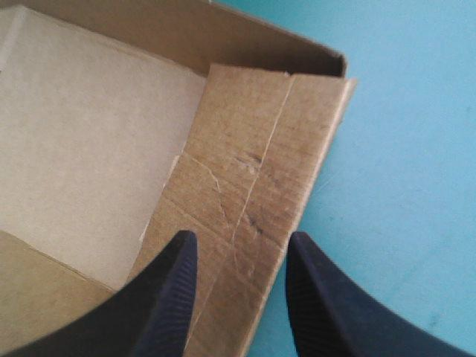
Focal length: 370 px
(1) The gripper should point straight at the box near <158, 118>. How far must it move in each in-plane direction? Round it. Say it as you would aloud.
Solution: left seven centimetres, up zero centimetres
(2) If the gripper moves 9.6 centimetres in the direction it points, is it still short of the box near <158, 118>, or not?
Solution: yes
